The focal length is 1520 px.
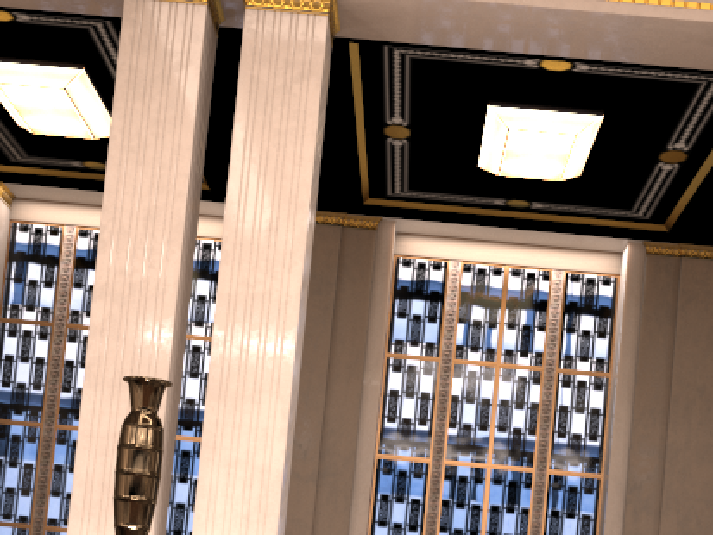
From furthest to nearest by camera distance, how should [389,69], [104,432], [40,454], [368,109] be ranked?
1. [40,454]
2. [368,109]
3. [389,69]
4. [104,432]

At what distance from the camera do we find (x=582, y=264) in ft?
66.4

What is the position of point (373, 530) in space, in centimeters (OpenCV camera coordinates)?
(22, 340, 1953)

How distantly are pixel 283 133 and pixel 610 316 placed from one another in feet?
27.1

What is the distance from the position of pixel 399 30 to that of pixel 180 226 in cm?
270

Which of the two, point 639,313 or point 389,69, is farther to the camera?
point 639,313

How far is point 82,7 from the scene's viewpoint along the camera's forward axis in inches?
557

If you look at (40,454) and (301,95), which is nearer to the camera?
(301,95)

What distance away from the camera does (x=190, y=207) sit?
13183mm

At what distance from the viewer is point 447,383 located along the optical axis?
65.4 ft

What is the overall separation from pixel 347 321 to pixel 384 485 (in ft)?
7.15

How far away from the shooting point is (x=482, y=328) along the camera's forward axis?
20119 mm

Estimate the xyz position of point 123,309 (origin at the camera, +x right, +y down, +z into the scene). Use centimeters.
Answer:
(-193, 36, 1276)

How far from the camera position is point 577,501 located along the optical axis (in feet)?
64.1

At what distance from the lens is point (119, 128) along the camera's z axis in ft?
43.1

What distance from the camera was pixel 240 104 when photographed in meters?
13.1

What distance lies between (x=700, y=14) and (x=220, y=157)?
6724 millimetres

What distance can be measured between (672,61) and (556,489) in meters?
7.36

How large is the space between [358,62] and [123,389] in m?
4.33

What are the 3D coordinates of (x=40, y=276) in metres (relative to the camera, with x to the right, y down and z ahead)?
(-4.16, 0.15, 20.45)

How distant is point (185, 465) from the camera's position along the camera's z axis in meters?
19.8

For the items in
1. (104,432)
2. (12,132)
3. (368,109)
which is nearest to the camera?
(104,432)

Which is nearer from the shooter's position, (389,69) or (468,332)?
(389,69)
